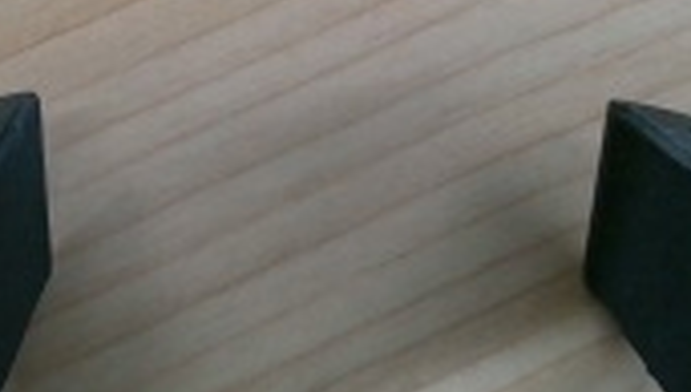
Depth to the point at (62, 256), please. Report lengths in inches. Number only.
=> 4.2
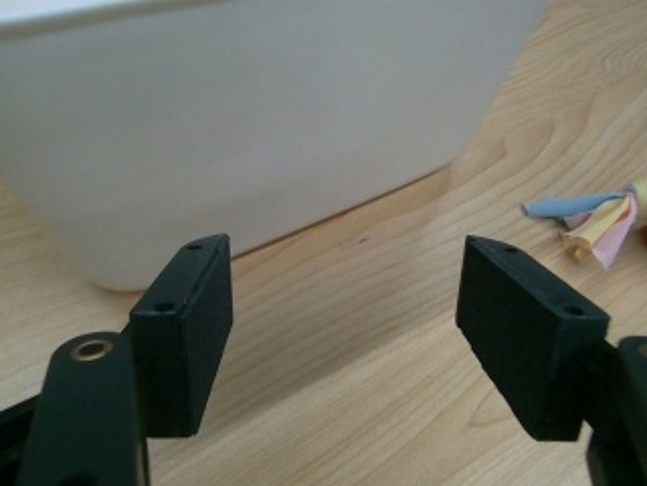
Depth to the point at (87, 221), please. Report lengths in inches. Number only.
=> 6.3
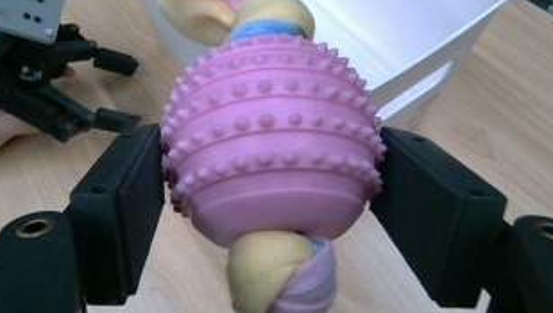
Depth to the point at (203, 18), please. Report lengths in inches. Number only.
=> 5.0
